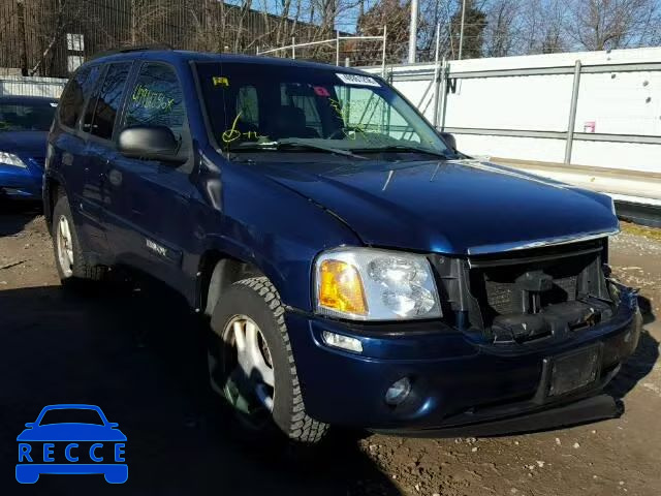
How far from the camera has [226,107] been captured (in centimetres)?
363

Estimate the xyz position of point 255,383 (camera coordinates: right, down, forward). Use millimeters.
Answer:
(-356, 645, 3094)

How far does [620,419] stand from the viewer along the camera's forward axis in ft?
12.3

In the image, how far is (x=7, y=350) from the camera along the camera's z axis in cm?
432

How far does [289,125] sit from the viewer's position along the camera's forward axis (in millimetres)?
3791

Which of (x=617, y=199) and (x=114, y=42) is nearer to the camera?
(x=617, y=199)

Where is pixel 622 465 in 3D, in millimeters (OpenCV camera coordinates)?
(1456, 1085, 3248)

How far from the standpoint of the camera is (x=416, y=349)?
246cm

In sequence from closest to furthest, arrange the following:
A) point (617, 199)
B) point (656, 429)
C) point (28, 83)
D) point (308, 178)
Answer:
point (308, 178)
point (656, 429)
point (617, 199)
point (28, 83)

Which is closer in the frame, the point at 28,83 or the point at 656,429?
the point at 656,429

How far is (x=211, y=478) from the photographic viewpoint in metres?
2.98

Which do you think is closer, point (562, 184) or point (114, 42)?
point (562, 184)

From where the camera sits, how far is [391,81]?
14.6m

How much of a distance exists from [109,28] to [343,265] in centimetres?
3501

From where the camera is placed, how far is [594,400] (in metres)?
3.07

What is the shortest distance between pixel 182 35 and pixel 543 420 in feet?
108

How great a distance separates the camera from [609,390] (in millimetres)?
4055

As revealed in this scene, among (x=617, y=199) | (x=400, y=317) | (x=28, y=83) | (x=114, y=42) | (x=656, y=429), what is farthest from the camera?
(x=114, y=42)

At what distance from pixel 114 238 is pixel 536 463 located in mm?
2944

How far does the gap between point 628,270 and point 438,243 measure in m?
5.06

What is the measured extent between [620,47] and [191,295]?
92.2 ft

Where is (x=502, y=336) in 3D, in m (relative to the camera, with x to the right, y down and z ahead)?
(0.69, 0.36, 2.62)

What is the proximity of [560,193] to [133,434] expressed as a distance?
2474 mm
